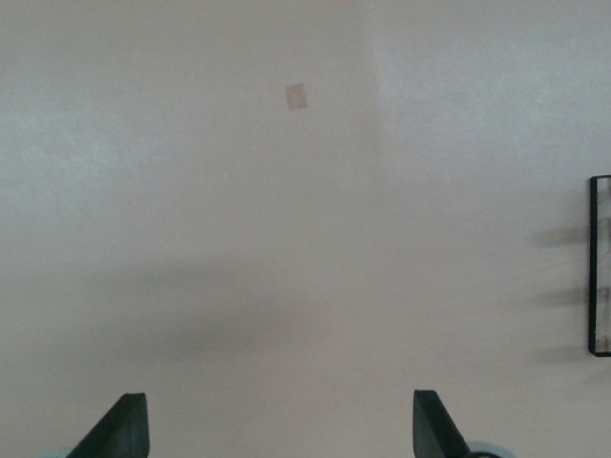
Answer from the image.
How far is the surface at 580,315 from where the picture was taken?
approximately 55.6 centimeters
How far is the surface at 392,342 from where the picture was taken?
approximately 57.7 centimeters
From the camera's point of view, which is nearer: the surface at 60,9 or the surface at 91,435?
the surface at 91,435
